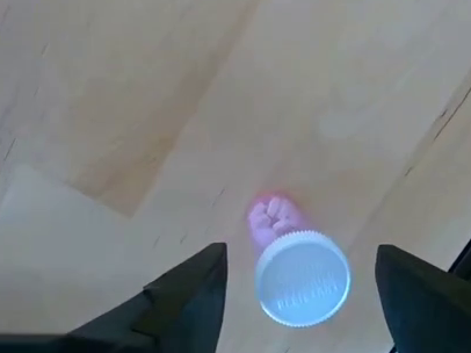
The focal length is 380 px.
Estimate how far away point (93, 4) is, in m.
0.136
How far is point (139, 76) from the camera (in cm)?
14.5
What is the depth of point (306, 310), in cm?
11.2
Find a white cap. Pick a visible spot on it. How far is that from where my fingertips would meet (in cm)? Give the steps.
Where the fingertips would meet: pixel (310, 263), depth ≈ 11.0 cm
White cap: pixel (302, 274), depth ≈ 11.1 cm
Forward = object depth − fingertip depth = 11.1 − 11.0 = 0.1 cm
Right of the fingertips ≈ -0.2 cm
Down from the fingertips ≈ 0.4 cm
Distance = √(forward² + right² + down²) = √(0.1² + (-0.2)² + 0.4²) = 0.5 cm
